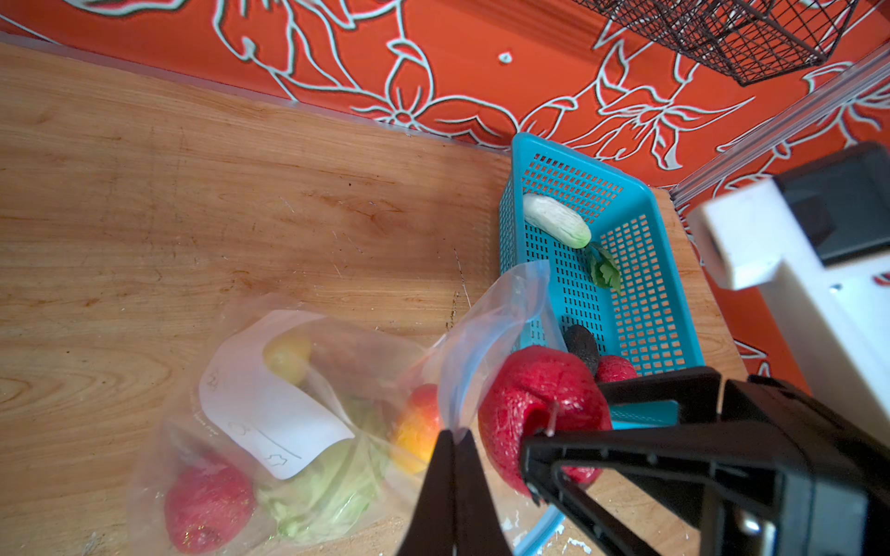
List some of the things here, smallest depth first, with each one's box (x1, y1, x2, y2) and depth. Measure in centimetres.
- blue plastic basket: [499, 133, 704, 555], 44.9 cm
- green leafy vegetable: [585, 241, 622, 296], 50.1 cm

